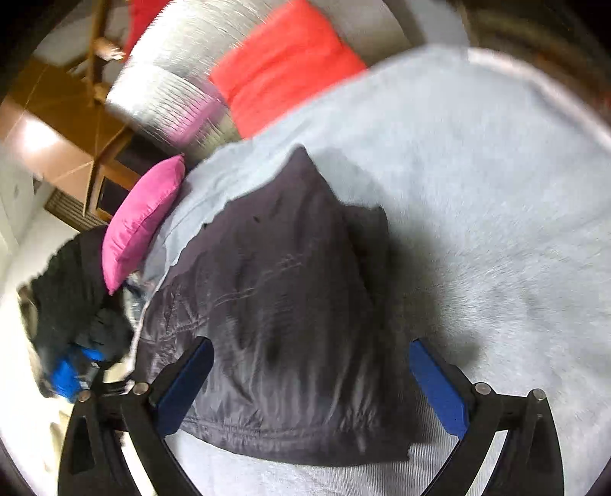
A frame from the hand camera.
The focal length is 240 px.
straight-line distance pixel <468, 300> to pixel <351, 113> (meters): 0.317
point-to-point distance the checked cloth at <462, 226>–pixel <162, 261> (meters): not in the image
pixel <156, 98> camera distance (meters): 0.567
line length the blanket at <477, 190> to pixel <266, 174> (meters): 0.333
pixel of the pink pillow: <141, 221>
